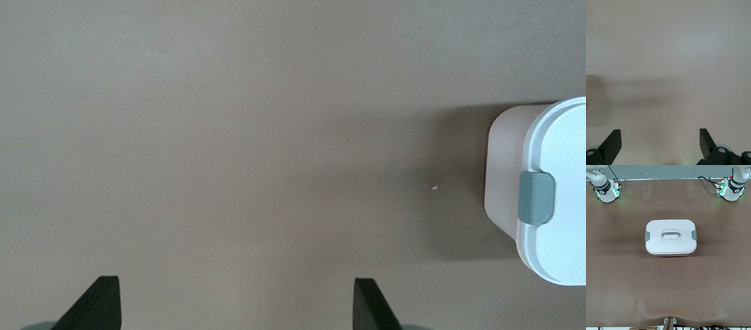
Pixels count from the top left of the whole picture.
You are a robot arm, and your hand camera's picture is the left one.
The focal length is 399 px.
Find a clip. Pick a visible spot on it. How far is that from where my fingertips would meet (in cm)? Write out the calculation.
Where the fingertips would meet: at (236, 300), depth ~ 16.4 cm
Clip: at (545, 207), depth ~ 48.1 cm
Ahead = object depth - fingertip depth = 48.1 - 16.4 = 31.7 cm
Right of the fingertips ~ 35.7 cm
Down from the fingertips ~ 0.8 cm
Straight-line distance = sqrt(ahead**2 + right**2 + down**2) = sqrt(31.7**2 + 35.7**2 + 0.8**2) = 47.7 cm
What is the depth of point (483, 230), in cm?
65.5
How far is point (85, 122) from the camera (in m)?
0.632
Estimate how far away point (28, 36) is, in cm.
60.8
